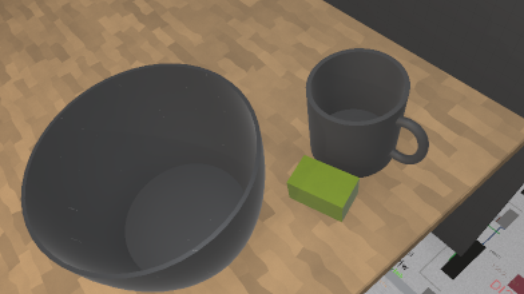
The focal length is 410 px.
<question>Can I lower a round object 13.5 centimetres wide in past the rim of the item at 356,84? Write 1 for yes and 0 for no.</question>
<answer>0</answer>
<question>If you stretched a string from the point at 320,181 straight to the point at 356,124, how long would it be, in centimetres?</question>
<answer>About 7.5 centimetres.</answer>
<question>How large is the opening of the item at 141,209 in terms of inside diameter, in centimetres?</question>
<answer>About 20.6 centimetres.</answer>
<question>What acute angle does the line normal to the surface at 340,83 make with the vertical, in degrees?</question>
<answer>About 90°.</answer>
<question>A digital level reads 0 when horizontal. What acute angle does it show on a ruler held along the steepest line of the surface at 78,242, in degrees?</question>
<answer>About 78°.</answer>
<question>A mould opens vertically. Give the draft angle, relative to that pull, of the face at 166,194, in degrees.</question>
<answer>About 90°.</answer>
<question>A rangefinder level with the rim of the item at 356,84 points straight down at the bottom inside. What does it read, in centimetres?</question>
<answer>About 9.2 centimetres.</answer>
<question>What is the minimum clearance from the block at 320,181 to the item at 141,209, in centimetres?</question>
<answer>About 2.9 centimetres.</answer>
